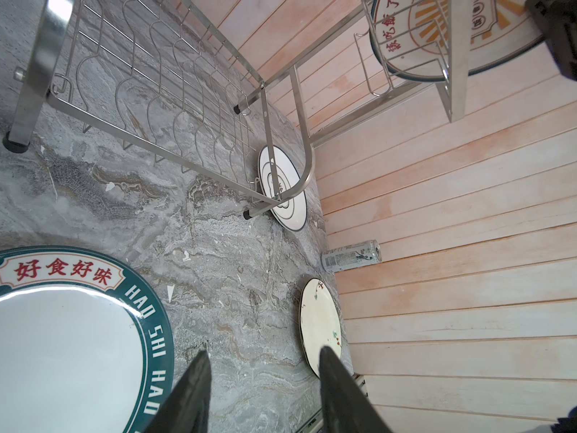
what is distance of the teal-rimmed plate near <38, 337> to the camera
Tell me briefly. Looks like 173mm.
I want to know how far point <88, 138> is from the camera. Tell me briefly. Roughly 250mm from the viewpoint.
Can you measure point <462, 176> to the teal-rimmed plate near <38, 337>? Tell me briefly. The distance is about 861mm.
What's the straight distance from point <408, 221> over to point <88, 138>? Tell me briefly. It comes to 753mm.
